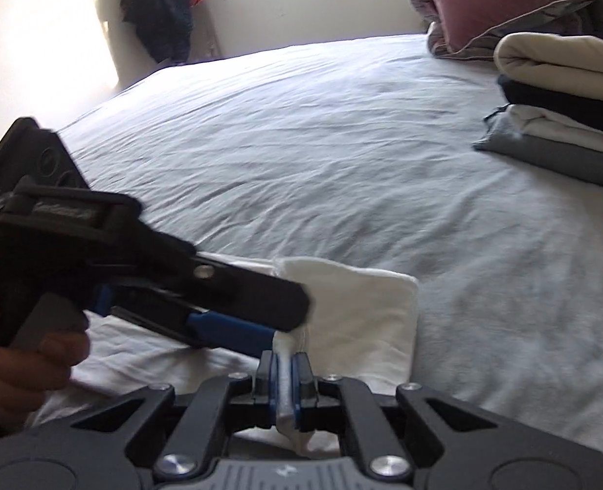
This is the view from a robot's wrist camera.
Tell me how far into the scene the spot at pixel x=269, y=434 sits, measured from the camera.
14.3 centimeters

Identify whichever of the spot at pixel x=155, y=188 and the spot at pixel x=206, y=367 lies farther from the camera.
the spot at pixel x=155, y=188

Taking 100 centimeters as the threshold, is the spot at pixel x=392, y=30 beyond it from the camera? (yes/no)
yes

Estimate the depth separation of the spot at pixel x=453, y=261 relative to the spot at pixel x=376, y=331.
7.6 centimeters

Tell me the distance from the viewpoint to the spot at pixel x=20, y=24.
139.4 centimeters

